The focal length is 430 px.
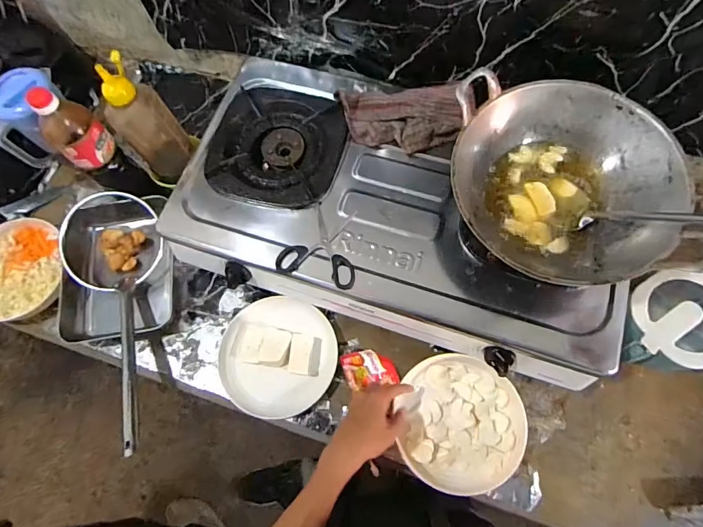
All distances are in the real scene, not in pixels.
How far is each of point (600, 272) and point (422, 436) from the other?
33.5cm

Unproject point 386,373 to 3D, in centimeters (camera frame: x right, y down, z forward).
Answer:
(5.5, 17.4, 67.3)

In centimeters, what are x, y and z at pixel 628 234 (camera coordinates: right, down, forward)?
(36.4, -3.8, 55.8)

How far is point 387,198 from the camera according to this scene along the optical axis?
2.167 feet

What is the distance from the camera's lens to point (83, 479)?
1.327 m

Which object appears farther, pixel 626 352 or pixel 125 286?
pixel 125 286

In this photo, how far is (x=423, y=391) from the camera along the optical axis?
0.653 metres

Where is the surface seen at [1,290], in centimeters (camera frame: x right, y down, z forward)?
(-60.6, 4.7, 73.6)

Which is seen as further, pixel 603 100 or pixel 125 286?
pixel 125 286

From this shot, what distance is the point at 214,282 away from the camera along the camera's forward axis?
2.463 ft

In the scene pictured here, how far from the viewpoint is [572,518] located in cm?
59.4

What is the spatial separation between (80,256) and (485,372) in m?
0.711

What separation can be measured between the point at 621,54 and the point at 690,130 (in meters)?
0.194

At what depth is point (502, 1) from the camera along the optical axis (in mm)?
568

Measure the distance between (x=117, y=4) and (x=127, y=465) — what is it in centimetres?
130.3

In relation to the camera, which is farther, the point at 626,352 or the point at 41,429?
the point at 41,429

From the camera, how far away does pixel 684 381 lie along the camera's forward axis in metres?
0.646

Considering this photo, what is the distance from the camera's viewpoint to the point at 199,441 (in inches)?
54.49

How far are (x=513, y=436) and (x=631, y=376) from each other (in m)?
0.212

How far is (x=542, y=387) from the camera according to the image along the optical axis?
657mm

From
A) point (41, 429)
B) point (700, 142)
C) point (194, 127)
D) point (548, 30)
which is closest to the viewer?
point (548, 30)

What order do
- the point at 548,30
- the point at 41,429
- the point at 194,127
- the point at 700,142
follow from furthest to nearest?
the point at 41,429
the point at 194,127
the point at 700,142
the point at 548,30

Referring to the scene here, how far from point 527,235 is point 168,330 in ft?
1.932
